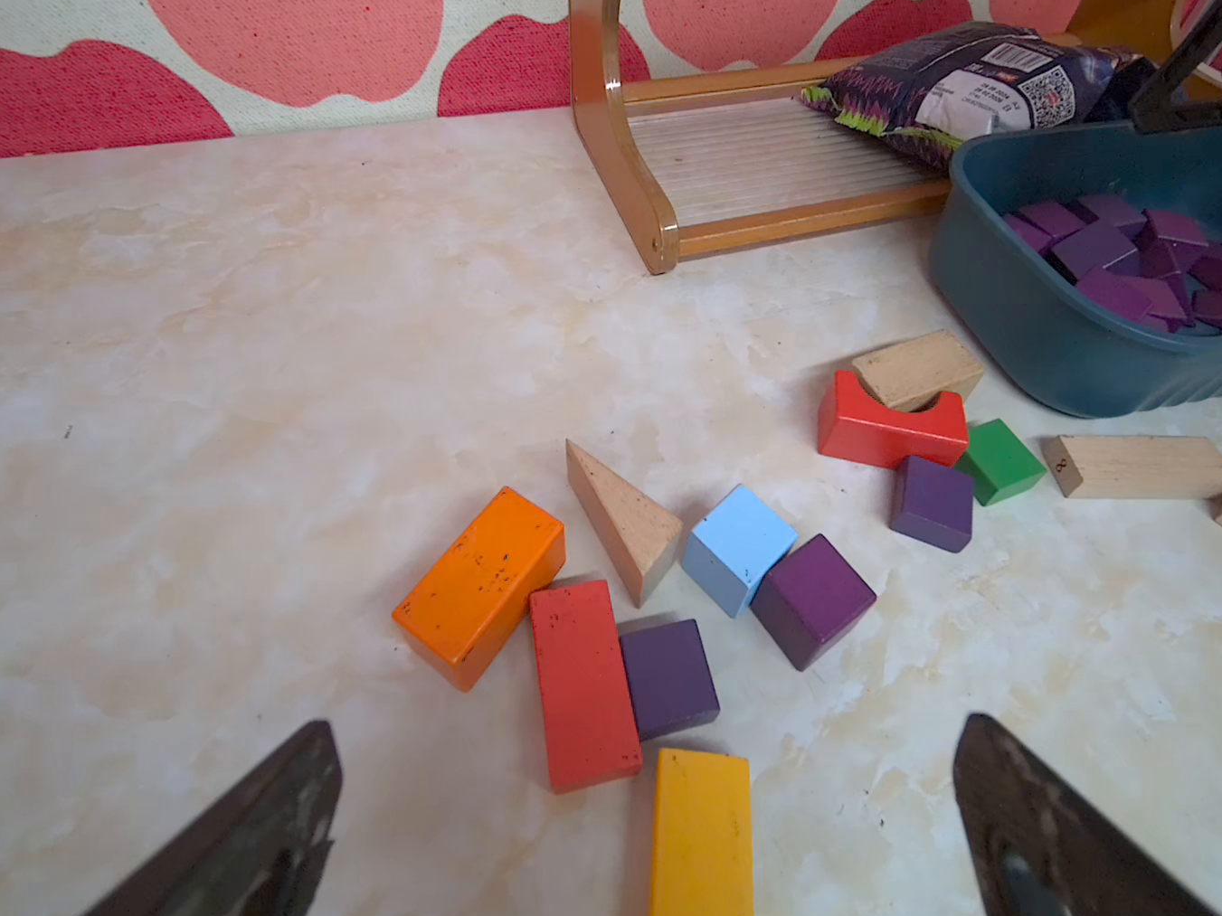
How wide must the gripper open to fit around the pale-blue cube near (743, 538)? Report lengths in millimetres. 39 mm
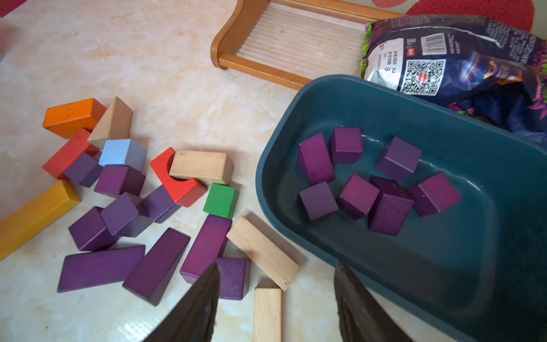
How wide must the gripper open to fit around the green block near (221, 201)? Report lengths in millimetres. 32 mm
